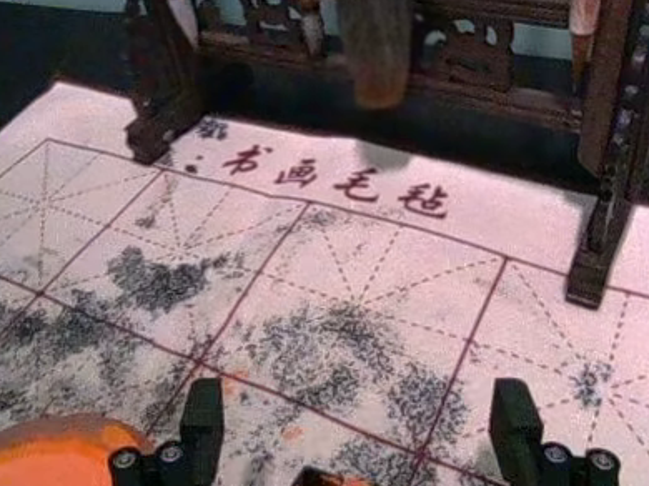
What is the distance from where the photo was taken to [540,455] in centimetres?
14.5

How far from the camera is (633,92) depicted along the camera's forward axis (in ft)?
0.718

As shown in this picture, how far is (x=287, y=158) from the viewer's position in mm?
358

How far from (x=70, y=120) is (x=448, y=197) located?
25.7 cm

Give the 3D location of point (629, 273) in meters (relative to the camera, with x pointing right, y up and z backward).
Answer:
(0.126, -0.012, -0.270)

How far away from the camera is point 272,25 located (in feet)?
1.055

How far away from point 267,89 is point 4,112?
0.622ft

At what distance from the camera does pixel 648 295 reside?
0.261m

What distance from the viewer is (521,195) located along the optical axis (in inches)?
12.14

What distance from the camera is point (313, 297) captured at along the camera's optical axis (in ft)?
0.946

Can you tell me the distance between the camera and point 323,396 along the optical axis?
255 mm

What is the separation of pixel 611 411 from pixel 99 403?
19.5 cm

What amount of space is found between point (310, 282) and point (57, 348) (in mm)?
116

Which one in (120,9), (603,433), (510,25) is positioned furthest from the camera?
(120,9)

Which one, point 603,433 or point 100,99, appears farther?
point 100,99

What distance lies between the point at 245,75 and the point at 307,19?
138 millimetres

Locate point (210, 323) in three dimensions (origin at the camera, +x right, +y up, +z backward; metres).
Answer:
(-0.050, -0.035, -0.289)

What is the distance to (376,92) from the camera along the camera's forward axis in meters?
0.276

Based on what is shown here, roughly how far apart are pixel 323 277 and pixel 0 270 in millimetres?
170

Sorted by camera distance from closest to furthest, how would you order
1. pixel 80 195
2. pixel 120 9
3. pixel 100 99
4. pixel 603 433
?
pixel 603 433 → pixel 80 195 → pixel 100 99 → pixel 120 9

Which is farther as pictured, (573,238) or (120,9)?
(120,9)

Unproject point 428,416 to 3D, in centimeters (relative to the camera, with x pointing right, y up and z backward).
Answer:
(3.8, -6.2, -24.2)

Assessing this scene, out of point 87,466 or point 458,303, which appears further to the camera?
point 458,303
